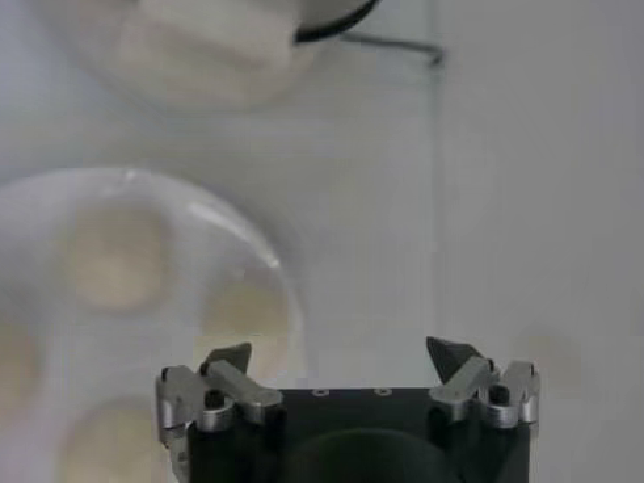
larger camera distance pixel (395,148) or pixel (552,365): pixel (395,148)
farther one between pixel (129,432) and pixel (445,286): pixel (445,286)
pixel (106,193) distance from viewpoint: 365 millimetres
camera-to-pixel (176,208) distance: 397 millimetres
